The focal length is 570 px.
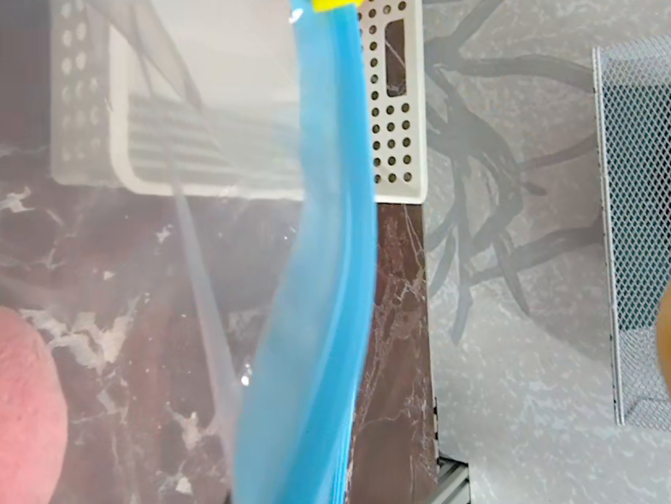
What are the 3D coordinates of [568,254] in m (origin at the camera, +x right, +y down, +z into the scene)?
(0.270, -0.002, 0.724)

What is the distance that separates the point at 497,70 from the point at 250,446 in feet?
2.405

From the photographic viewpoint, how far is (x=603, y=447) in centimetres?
72.8

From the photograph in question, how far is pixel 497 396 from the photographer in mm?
788

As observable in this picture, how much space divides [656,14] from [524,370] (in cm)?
41.3

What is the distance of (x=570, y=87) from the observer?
704 mm

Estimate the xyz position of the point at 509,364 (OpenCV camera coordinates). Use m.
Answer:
(0.213, 0.127, 0.775)

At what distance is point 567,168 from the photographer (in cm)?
71.5

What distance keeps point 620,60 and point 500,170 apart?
0.684 feet

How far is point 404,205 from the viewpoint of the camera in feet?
2.223

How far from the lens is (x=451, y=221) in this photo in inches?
31.25

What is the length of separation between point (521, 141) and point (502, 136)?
0.025 metres

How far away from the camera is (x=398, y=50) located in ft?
1.777

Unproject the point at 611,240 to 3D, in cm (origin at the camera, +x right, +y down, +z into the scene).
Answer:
(26.2, -1.4, 59.5)

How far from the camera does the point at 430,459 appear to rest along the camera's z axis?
726mm

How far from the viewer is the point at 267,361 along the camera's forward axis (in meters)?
0.097
